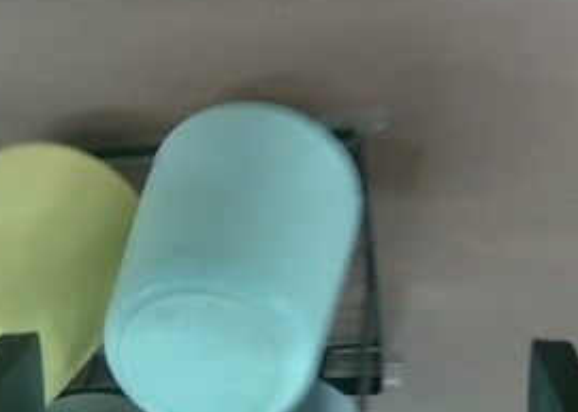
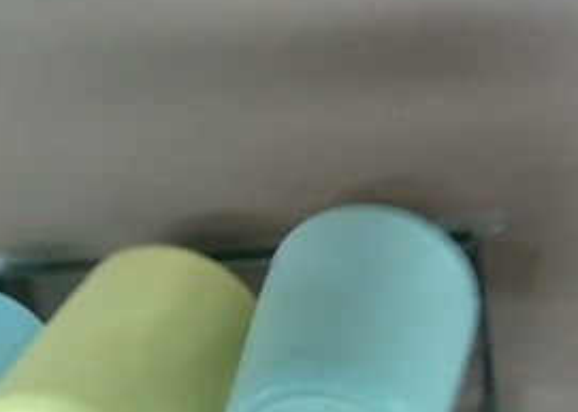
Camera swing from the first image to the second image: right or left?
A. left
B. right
A
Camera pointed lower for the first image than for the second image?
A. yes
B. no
A
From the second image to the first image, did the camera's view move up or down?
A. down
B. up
A
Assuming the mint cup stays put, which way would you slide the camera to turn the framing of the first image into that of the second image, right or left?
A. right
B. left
B
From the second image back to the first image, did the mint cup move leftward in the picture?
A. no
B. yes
B
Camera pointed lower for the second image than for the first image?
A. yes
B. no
B
